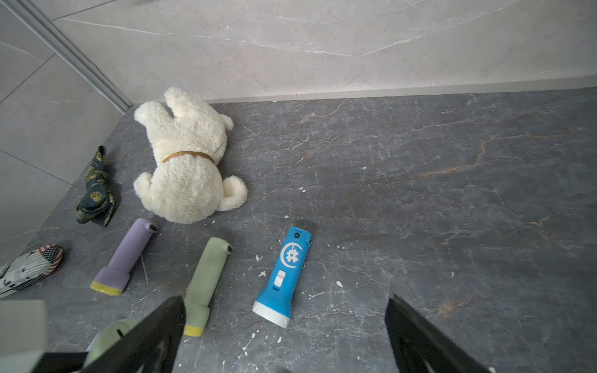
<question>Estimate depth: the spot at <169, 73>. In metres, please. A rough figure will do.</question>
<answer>0.56 m</answer>
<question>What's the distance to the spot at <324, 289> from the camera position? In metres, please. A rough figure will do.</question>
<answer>0.28 m</answer>
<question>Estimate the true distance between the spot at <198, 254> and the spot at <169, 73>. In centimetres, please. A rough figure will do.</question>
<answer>47 cm</answer>
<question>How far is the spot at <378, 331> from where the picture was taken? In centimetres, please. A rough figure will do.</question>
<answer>24 cm</answer>
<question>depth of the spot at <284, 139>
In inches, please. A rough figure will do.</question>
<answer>17 in</answer>
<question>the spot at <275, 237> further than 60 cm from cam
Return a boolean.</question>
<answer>false</answer>
